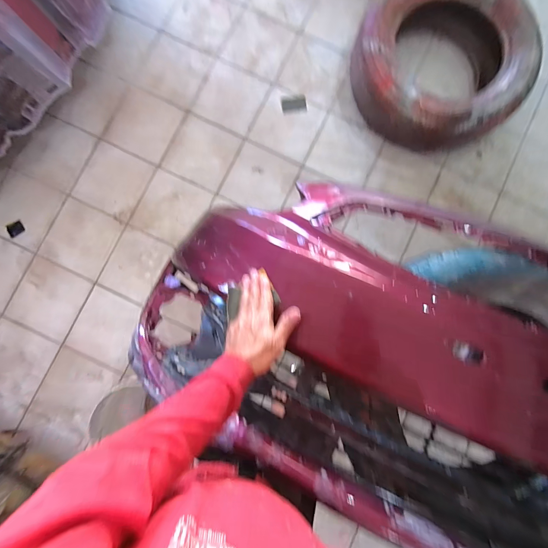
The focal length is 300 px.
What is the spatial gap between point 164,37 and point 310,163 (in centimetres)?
89.7

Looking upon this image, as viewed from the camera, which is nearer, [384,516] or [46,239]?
[384,516]

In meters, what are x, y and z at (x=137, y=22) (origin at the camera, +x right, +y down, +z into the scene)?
(-0.628, -1.164, 1.344)

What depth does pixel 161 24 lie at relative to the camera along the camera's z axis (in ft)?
4.447

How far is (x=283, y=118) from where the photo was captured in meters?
1.362

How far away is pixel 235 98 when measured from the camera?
135.5 cm

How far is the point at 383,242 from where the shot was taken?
133.6 cm

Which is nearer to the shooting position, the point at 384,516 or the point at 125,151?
the point at 384,516

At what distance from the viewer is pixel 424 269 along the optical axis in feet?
1.784

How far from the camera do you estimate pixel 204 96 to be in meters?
1.352

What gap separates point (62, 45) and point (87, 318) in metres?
1.069

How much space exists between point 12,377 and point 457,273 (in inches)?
67.02

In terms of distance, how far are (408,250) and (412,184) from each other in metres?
0.314

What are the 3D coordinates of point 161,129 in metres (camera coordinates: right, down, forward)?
(-0.507, -0.661, 1.341)

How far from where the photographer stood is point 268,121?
4.470 ft

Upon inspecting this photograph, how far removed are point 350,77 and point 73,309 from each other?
5.275 ft

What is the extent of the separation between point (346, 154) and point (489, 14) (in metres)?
0.750

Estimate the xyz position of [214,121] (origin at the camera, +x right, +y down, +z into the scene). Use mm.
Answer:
(-268, -706, 1347)

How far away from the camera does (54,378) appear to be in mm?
1330

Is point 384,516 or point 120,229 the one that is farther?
point 120,229

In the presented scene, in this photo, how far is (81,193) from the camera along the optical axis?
4.436 feet
